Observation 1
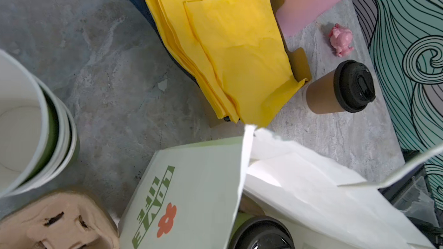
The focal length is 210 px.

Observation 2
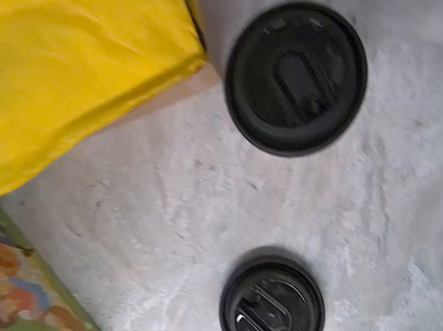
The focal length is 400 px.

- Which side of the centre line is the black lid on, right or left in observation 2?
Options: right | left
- right
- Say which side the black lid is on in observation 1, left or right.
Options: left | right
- right
